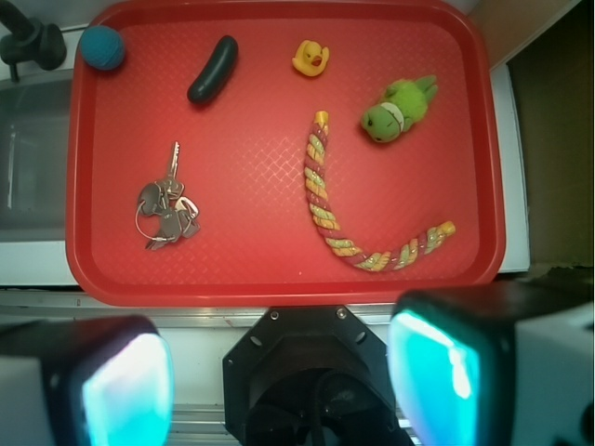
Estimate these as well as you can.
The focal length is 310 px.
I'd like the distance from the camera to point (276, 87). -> Estimated at 29.4 cm.
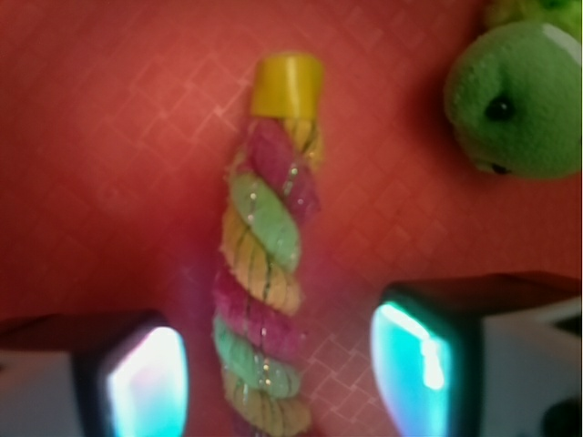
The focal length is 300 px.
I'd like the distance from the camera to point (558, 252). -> Estimated at 9.0 cm.
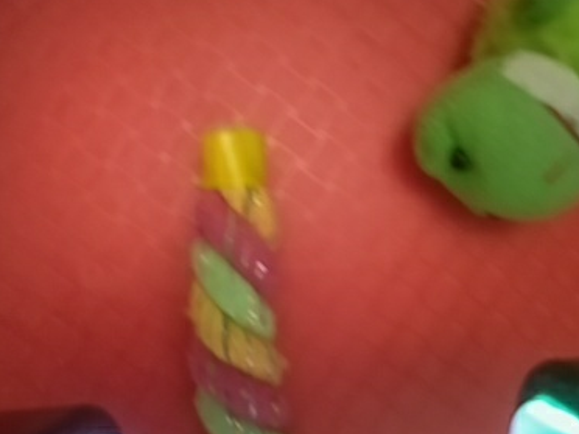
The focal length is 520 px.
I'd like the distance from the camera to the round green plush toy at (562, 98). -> Estimated at 9.1 cm.
